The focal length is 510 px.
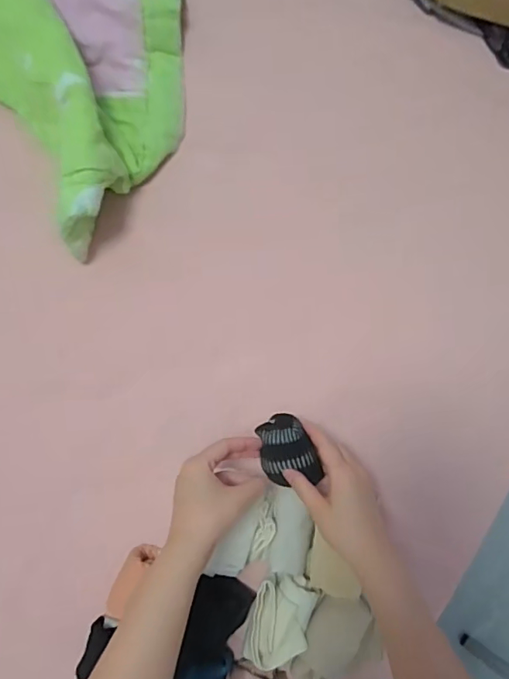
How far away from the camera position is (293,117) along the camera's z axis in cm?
63.6

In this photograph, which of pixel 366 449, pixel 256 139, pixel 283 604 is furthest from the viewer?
pixel 256 139

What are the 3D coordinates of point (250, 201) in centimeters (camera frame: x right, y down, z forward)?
(0.2, -14.3, 60.6)

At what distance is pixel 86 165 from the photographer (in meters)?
0.520

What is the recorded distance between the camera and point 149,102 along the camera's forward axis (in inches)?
23.93

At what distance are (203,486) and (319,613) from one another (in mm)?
213

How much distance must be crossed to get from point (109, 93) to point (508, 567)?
114.6 cm

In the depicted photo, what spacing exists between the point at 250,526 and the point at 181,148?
1.357 ft

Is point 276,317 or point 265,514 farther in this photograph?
point 276,317

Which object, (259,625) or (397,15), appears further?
(397,15)

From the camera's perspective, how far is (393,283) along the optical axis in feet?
1.992

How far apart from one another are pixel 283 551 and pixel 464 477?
22.7 cm

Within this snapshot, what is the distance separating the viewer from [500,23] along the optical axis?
1.944ft

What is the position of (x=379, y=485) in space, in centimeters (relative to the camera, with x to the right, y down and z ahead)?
(14.6, 17.2, 55.4)

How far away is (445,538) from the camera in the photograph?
0.533m

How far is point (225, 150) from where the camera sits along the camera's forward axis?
0.620m

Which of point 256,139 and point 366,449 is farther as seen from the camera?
point 256,139

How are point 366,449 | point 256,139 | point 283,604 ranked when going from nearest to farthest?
point 283,604, point 366,449, point 256,139

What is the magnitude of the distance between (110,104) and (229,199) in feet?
0.501

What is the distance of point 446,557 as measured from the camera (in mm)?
526

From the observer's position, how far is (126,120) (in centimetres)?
60.1

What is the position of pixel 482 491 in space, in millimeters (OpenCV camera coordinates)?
(266, 178, 538)

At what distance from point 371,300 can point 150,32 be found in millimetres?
354
